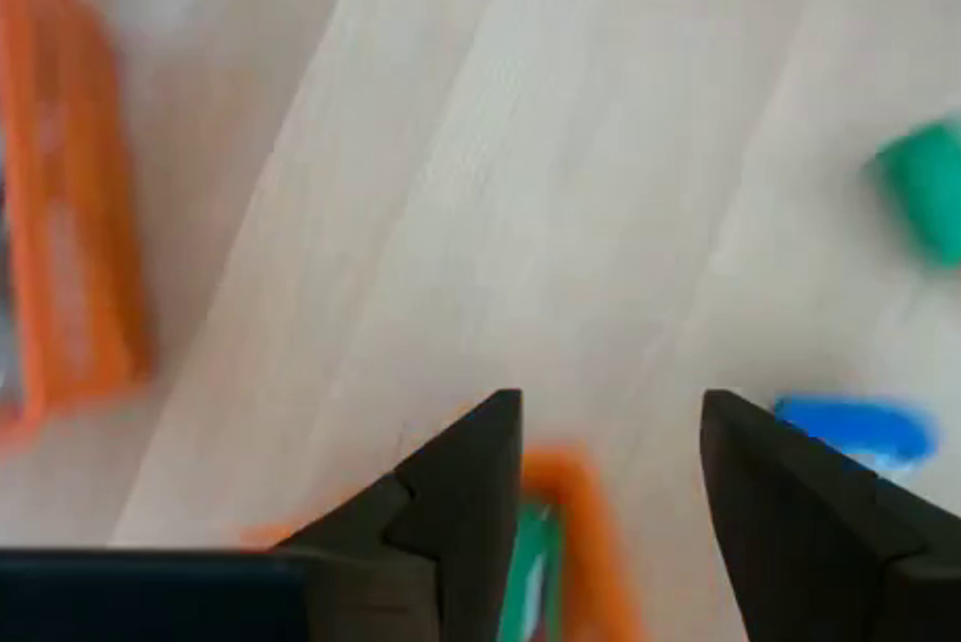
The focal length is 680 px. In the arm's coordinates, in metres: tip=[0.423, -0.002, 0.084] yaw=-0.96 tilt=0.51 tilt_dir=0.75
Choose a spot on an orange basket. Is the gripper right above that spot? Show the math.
Orange basket: pixel (51, 57)
Where the gripper would land: (607, 414)
Error right in the picture ≈ -0.147 m
Error up in the picture ≈ 0.095 m
Picture right, in the arm's axes = (cos(yaw), sin(yaw)) = (cos(-0.96), sin(-0.96)) = (0.574, -0.819)
Picture up, in the arm's axes = (-sin(yaw), cos(yaw)) = (0.819, 0.574)
Move = error right × picture right + error up × picture up = -0.147 × (0.574, -0.819) + 0.095 × (0.819, 0.574) = (-0.007, 0.175) m
Goal = tip + move = (0.423, -0.002) + (-0.007, 0.175) = (0.416, 0.173) m
Distance to move = √((-0.007)² + 0.175²) = 0.175 m
Lined up (within 0.02 m)? 0.175 ≥ 0.02, so no
